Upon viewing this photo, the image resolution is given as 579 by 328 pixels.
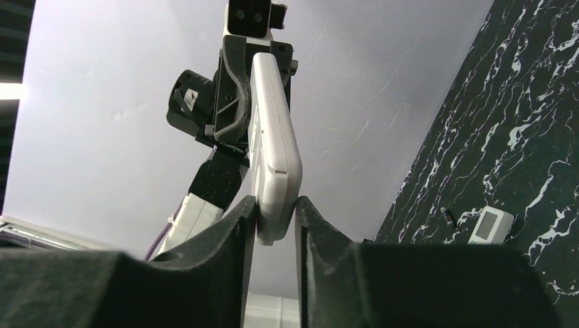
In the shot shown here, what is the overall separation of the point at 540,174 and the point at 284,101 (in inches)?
15.72

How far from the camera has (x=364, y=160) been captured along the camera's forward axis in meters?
0.745

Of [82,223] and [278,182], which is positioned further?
[82,223]

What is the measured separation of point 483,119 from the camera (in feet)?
1.734

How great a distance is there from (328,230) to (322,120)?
2.101 feet

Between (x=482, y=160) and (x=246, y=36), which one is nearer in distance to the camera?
(x=246, y=36)

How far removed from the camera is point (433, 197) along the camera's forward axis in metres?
0.591

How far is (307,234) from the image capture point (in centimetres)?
9.4

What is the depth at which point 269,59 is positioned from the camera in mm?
202

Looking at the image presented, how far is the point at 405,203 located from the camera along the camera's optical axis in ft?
2.243

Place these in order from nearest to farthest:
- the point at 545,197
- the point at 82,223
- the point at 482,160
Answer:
the point at 545,197 → the point at 482,160 → the point at 82,223

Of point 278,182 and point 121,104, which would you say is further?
point 121,104

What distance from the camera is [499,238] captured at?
39.6 cm

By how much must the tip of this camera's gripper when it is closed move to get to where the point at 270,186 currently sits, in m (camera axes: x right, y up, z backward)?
(-0.001, 0.009, 0.023)

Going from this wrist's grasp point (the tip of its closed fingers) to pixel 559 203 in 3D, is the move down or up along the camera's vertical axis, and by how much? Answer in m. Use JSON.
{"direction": "down", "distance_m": 0.025}

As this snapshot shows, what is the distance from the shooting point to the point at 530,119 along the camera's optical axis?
0.429m

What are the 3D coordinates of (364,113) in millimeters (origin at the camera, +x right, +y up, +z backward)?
(179, 129, -715)

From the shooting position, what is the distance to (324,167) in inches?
29.55

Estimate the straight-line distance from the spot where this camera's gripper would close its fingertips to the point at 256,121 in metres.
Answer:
0.052

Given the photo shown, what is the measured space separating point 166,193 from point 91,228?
239mm

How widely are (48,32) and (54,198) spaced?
0.408 m

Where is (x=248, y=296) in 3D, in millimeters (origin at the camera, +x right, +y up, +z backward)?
(-70, -220, -503)

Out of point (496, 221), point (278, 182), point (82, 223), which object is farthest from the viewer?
point (82, 223)

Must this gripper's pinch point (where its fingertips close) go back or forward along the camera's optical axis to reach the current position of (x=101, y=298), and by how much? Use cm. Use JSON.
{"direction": "back", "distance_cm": 11.7}

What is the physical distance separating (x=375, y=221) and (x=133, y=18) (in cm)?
76.1

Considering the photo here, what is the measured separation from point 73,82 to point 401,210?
832 millimetres

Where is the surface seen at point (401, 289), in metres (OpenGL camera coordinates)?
(0.012, -0.013, -0.031)
